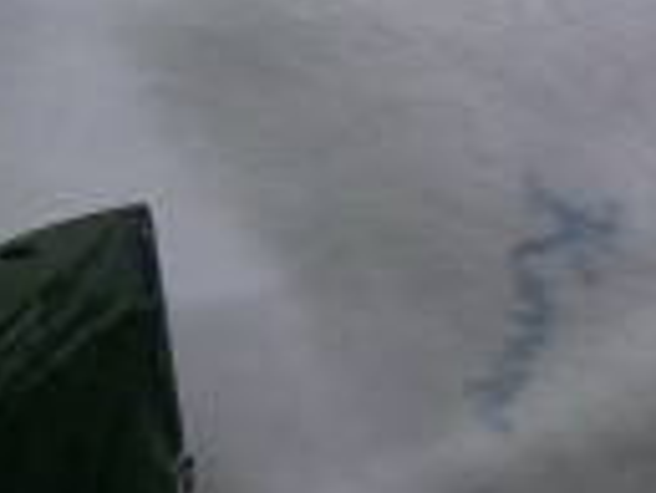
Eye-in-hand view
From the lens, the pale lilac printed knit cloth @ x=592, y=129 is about 10cm away.
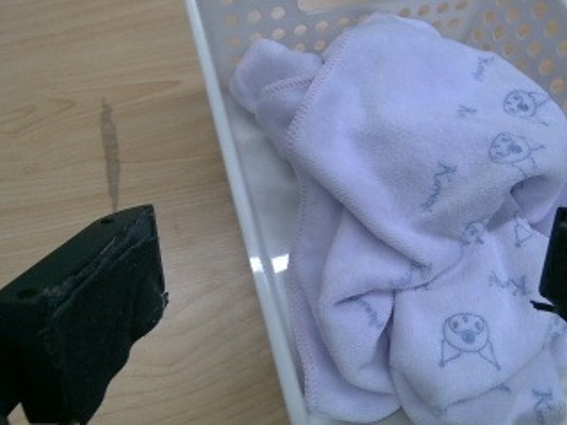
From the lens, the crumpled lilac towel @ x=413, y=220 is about 18cm away.
